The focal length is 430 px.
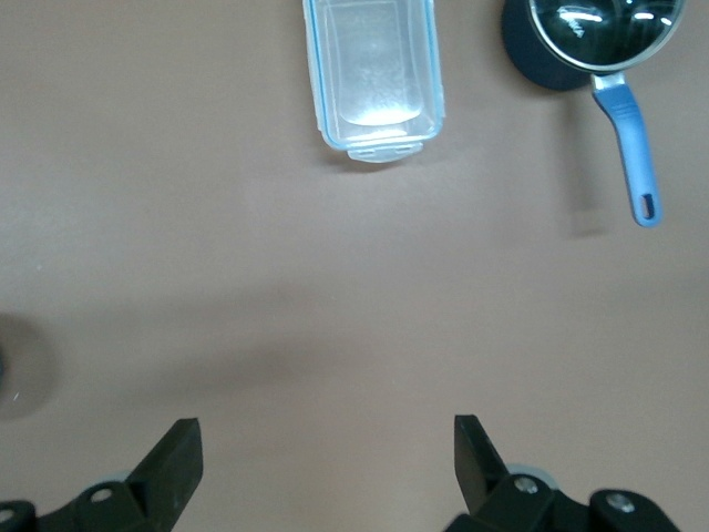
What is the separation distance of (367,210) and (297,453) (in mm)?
340

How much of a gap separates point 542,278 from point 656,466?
0.318 m

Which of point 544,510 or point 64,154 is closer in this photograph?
point 544,510

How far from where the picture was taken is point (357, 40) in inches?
19.88

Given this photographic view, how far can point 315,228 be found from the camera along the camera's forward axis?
553 millimetres

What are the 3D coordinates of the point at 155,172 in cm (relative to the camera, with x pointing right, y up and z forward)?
(-25.2, 11.9, 53.3)

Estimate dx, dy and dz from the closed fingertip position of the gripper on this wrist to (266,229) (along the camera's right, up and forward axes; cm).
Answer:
(-10.5, 10.8, 38.5)

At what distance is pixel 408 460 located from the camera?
58.3 cm

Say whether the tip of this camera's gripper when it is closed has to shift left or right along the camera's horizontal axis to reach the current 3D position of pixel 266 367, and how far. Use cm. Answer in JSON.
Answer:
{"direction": "left", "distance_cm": 10.9}

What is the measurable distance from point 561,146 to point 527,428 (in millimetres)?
382

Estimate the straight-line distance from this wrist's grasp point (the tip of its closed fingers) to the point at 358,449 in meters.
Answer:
0.455

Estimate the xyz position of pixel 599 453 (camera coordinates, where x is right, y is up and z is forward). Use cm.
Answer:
(33.8, -26.0, 59.2)

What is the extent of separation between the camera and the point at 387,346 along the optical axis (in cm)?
57.1

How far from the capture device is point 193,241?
545 millimetres

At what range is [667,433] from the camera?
59.4 centimetres

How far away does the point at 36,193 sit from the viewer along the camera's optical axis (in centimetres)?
52.7

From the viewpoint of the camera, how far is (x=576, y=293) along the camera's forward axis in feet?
1.882

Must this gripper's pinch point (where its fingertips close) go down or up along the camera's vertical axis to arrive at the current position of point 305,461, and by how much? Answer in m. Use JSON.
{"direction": "down", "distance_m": 0.203}

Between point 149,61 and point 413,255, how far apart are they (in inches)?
16.09

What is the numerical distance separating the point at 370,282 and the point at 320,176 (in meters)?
0.150

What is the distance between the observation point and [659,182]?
1.868ft

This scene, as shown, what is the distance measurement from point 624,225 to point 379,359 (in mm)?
374

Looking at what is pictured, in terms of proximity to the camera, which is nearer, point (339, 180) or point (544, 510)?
point (544, 510)

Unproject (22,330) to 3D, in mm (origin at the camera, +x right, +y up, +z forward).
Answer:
(-427, -81, 542)
